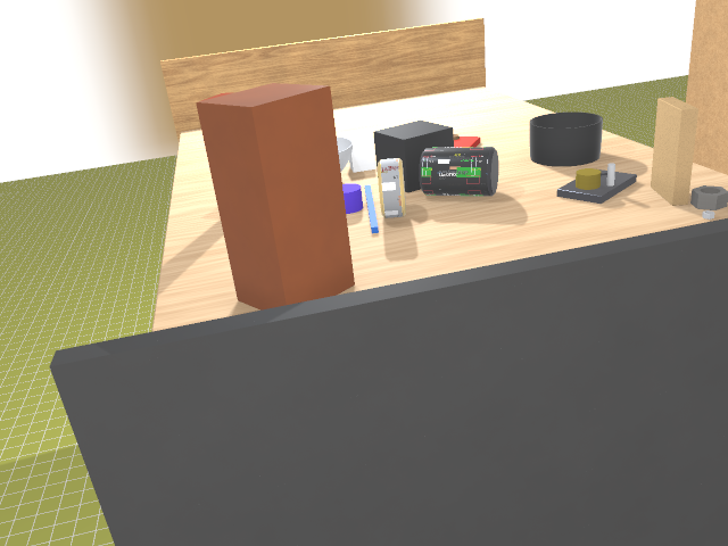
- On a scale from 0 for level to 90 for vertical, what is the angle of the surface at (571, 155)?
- 88°
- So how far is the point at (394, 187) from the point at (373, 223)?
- 0.059 m
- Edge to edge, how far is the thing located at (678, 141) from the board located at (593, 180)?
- 0.028 m
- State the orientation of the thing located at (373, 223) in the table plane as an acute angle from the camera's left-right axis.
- 87°
